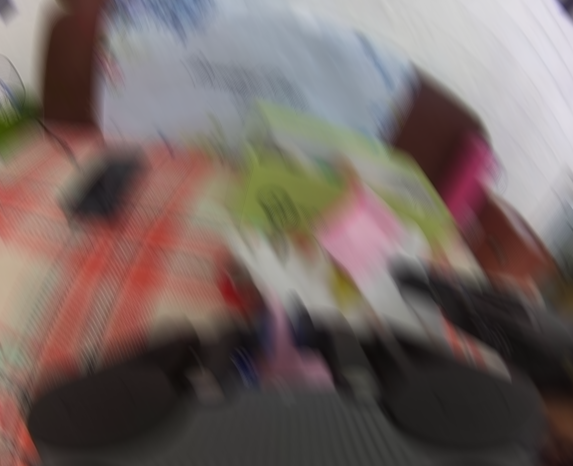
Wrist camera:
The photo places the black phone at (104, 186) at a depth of 258 mm.
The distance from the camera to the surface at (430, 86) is 329 mm.
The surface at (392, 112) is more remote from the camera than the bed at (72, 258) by 171 mm.
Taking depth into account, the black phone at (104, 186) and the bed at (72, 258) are 105 mm apart.
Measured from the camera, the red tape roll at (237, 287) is 216 mm away.
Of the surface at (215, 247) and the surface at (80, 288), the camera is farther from the surface at (215, 247).
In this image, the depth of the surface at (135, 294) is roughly 197 mm.
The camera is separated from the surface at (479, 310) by 107 mm.
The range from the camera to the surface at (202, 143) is 393 mm.
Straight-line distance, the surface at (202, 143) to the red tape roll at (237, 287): 279 mm.
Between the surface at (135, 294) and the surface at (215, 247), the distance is 95 mm.
